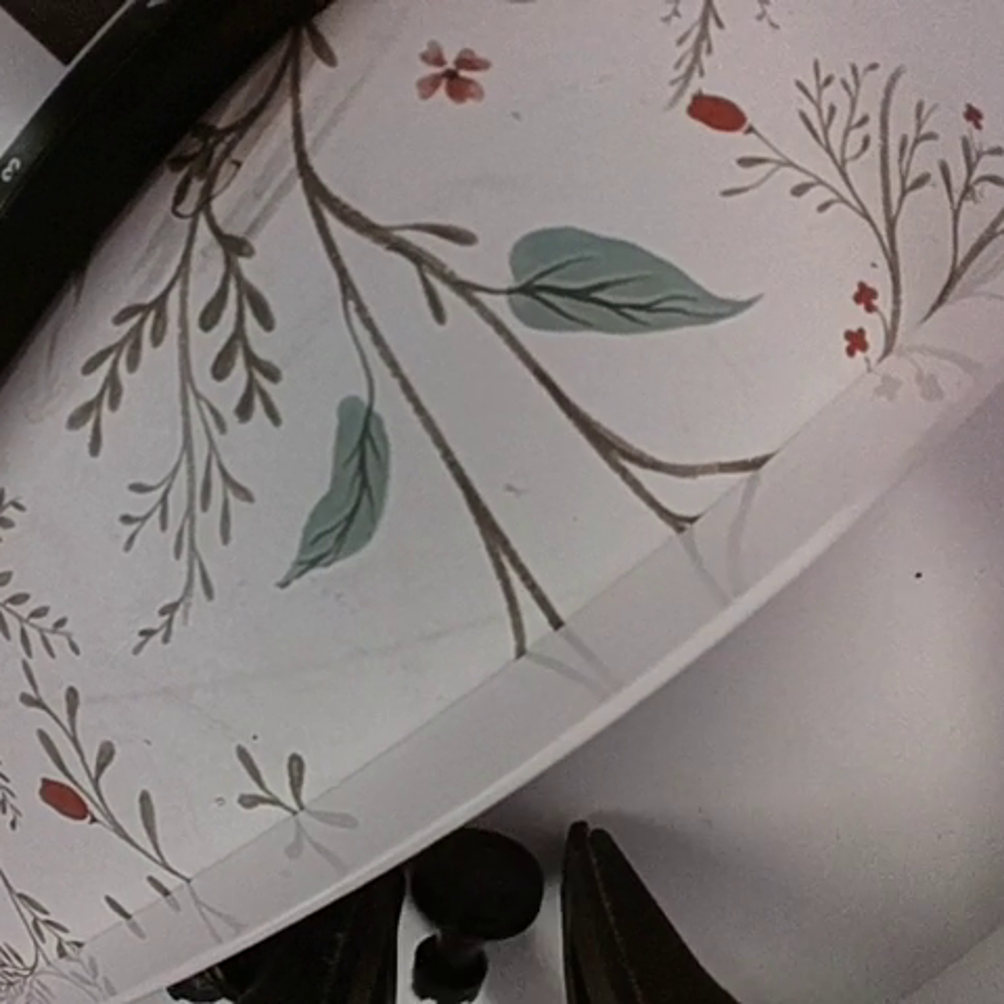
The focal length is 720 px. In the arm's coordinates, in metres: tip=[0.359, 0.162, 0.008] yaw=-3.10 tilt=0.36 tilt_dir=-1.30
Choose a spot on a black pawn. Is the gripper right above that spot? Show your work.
Black pawn: at (475, 883)
Spot straight below the gripper: (476, 862)
Error right in the picture ≈ 0.001 m
Error up in the picture ≈ 0.000 m
Picture right, in the arm's axes = (cos(yaw), sin(yaw)) = (cos(-3.10), sin(-3.10)) = (-0.999, -0.042)
Picture up, in the arm's axes = (-sin(yaw), cos(yaw)) = (0.042, -0.999)
Move = error right · picture right + error up · picture up = 0.001 · (-0.999, -0.042) + 0.000 · (0.042, -0.999) = (-0.001, 0.000) m
New position = tip + move = (0.359, 0.162) + (-0.001, 0.000) = (0.358, 0.162) m
Distance to move = √((-0.001)² + 0.000²) = 0.001 m
Lined up (within 0.02 m)? 0.001 < 0.02, so yes
